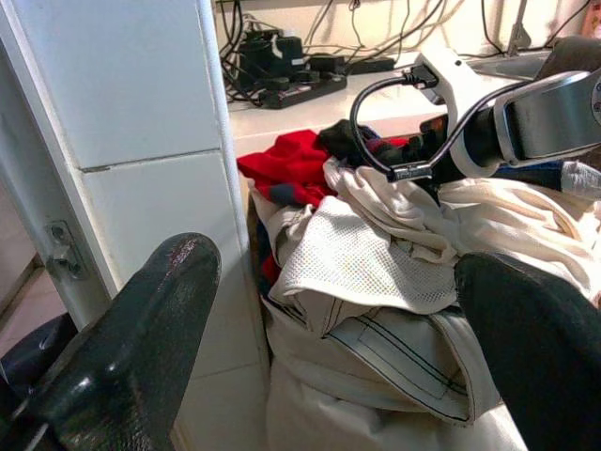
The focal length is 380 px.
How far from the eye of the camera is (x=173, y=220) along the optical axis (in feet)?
1.11

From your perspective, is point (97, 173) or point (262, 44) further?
point (262, 44)

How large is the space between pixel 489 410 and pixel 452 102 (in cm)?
22.9

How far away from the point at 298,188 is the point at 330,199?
0.05m

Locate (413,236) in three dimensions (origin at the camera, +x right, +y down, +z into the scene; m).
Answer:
(0.087, 0.009, 0.304)

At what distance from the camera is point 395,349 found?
30.0 centimetres

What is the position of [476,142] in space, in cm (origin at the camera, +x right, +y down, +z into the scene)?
(13.3, -6.3, 29.3)

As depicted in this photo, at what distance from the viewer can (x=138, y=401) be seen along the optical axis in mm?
61

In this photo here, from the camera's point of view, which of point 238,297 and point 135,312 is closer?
point 135,312

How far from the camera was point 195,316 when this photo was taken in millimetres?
84

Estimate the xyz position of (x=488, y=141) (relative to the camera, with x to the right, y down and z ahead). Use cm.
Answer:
(13.9, -6.3, 28.6)

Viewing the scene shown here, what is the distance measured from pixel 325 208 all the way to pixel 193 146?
0.398ft

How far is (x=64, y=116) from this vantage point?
273 mm

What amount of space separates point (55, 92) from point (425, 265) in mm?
299

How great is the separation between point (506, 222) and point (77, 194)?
0.34 m

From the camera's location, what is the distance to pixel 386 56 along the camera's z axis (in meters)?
0.98

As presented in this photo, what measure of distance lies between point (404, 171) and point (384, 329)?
0.13m

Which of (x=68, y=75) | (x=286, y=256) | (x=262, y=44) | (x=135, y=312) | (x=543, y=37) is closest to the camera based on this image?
(x=135, y=312)

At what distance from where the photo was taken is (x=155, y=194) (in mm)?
323

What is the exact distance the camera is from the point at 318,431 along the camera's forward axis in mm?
359

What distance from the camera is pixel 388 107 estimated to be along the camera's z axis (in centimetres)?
67.4

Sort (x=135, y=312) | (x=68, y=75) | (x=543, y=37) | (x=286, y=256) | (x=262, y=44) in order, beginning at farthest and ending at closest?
(x=543, y=37) → (x=262, y=44) → (x=286, y=256) → (x=68, y=75) → (x=135, y=312)

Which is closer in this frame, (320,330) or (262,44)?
(320,330)
